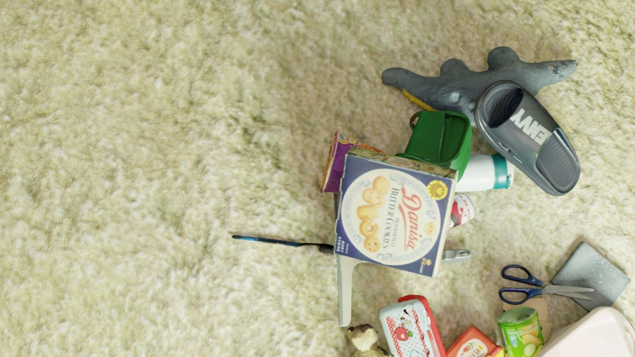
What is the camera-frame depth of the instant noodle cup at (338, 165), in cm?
111.8
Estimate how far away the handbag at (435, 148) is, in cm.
109.4
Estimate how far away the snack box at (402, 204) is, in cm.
105.8
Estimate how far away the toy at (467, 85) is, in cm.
113.8
